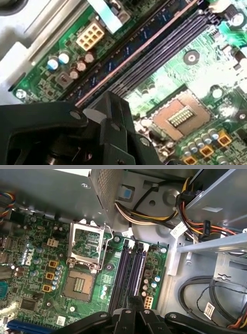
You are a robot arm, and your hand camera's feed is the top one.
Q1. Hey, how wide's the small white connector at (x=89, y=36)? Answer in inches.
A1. 0.5 inches

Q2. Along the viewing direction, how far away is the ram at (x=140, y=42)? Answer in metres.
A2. 0.168 metres

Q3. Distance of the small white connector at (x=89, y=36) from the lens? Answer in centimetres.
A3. 18.7 centimetres

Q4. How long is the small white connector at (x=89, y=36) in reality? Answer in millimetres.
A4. 20 millimetres

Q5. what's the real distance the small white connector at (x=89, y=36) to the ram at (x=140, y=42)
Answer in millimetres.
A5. 38 millimetres

